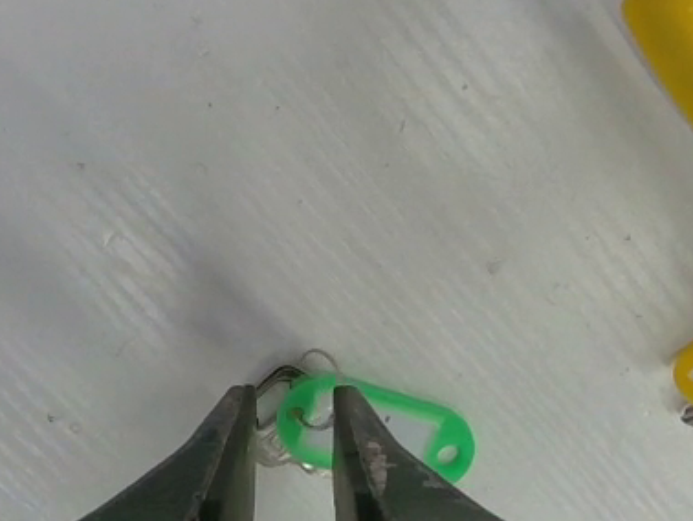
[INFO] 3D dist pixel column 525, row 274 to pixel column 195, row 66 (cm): 8.4
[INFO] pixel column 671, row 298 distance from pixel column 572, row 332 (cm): 2.4
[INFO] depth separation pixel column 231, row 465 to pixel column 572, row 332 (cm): 6.8
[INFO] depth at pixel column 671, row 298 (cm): 16.8
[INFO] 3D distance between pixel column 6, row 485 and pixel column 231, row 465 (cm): 9.0
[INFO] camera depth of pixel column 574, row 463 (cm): 17.5
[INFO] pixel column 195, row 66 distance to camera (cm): 14.5
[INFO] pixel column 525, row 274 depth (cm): 16.2
